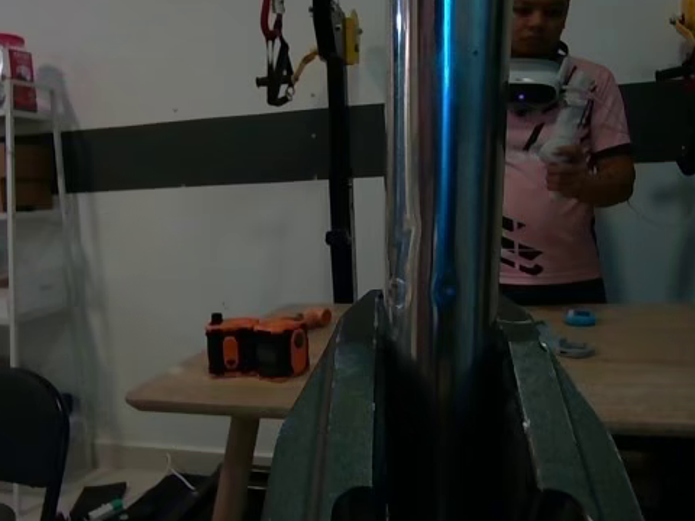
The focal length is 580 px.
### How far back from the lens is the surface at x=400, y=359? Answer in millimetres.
approx. 82 mm

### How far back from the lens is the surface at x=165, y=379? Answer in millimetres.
approx. 871 mm

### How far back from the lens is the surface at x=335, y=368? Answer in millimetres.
approx. 78 mm

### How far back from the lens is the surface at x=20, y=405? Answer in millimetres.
approx. 924 mm

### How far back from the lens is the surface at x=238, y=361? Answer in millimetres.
approx. 868 mm

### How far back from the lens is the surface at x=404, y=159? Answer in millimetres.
approx. 77 mm

